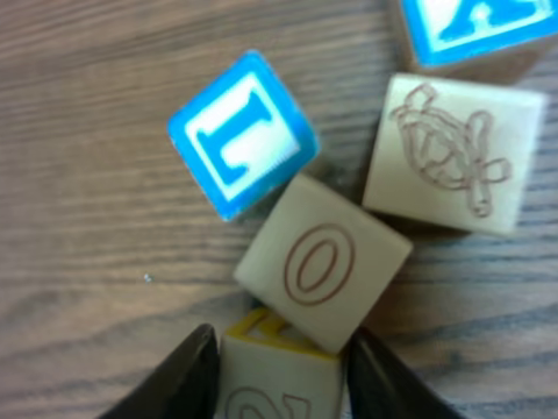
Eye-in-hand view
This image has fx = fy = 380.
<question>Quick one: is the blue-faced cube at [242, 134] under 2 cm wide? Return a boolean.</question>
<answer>False</answer>
